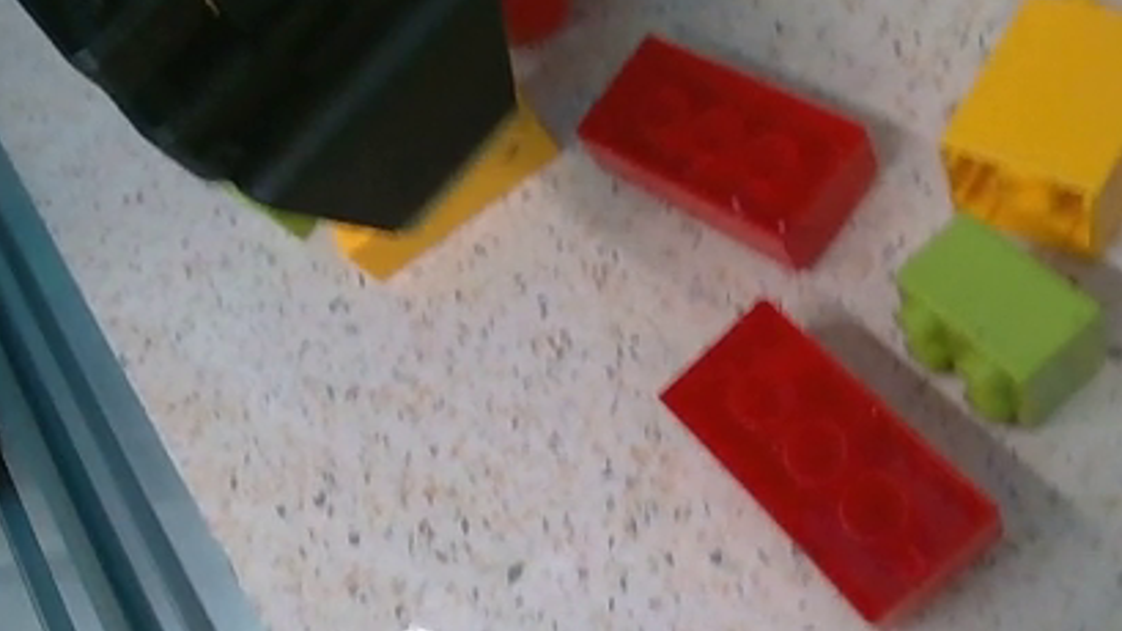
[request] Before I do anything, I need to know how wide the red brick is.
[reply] Looks like 31 mm.
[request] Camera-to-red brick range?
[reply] 209 mm.
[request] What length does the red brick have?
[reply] About 64 mm.
